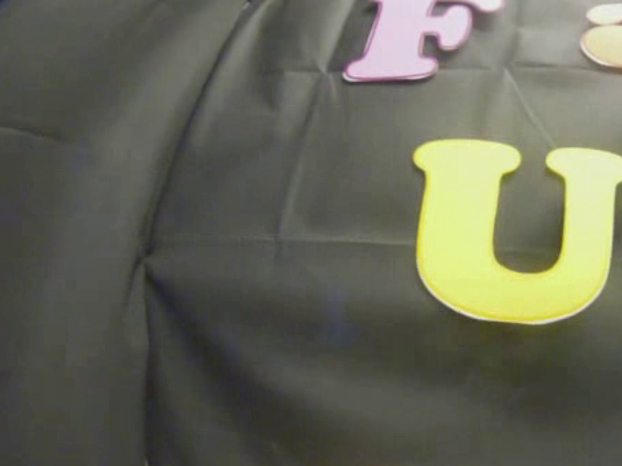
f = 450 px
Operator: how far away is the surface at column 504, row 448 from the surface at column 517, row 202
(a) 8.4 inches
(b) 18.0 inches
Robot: b
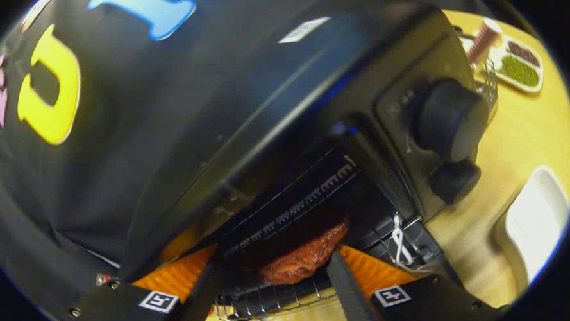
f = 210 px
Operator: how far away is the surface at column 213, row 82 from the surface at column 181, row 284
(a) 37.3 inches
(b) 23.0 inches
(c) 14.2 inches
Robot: c
